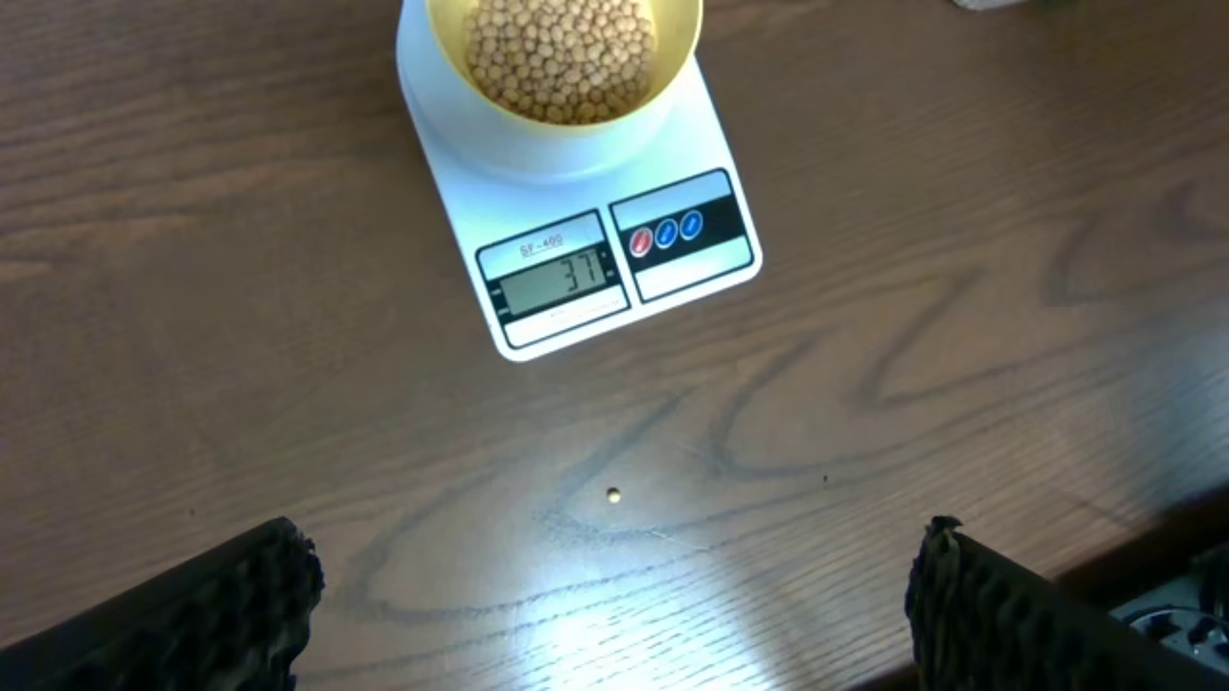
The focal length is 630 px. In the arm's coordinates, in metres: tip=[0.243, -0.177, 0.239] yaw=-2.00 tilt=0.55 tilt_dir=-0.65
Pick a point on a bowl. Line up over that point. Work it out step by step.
Bowl: at (676, 47)
Spot straight below the gripper: (557, 442)
Gap right in the picture ≈ 0.049 m
Gap up in the picture ≈ 0.188 m
Picture right, in the arm's axes = (cos(yaw), sin(yaw)) = (cos(-2.00), sin(-2.00)) = (-0.416, -0.909)
Picture up, in the arm's axes = (-sin(yaw), cos(yaw)) = (0.909, -0.416)
Move = gap right × picture right + gap up × picture up = 0.049 × (-0.416, -0.909) + 0.188 × (0.909, -0.416) = (0.151, -0.123) m
Goal = tip + move = (0.243, -0.177) + (0.151, -0.123) = (0.394, -0.300) m
Length of the move = √(0.151² + (-0.123)²) = 0.195 m
Lined up already (within 0.02 m)? 0.195 ≥ 0.02, so no
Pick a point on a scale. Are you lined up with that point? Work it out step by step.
Scale: at (603, 229)
Spot straight below the gripper: (557, 442)
Gap right in the picture ≈ 0.021 m
Gap up in the picture ≈ 0.113 m
Picture right, in the arm's axes = (cos(yaw), sin(yaw)) = (cos(-2.00), sin(-2.00)) = (-0.416, -0.909)
Picture up, in the arm's axes = (-sin(yaw), cos(yaw)) = (0.909, -0.416)
Move = gap right × picture right + gap up × picture up = 0.021 × (-0.416, -0.909) + 0.113 × (0.909, -0.416) = (0.094, -0.066) m
Goal = tip + move = (0.243, -0.177) + (0.094, -0.066) = (0.337, -0.243) m
Length of the move = √(0.094² + (-0.066)²) = 0.115 m
Lined up (within 0.02 m)? 0.115 ≥ 0.02, so no
